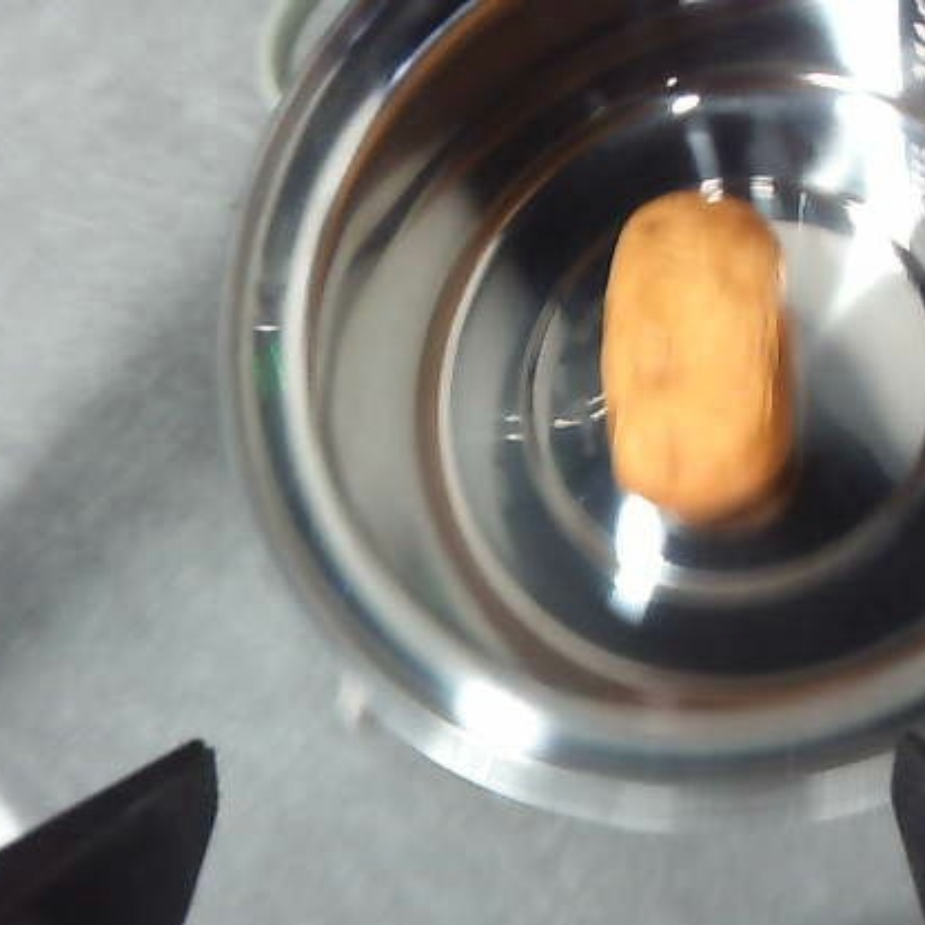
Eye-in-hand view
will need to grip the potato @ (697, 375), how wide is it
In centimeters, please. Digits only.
4.9
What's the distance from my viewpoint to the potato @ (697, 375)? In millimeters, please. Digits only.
260
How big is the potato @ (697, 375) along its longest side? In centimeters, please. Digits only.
9.1
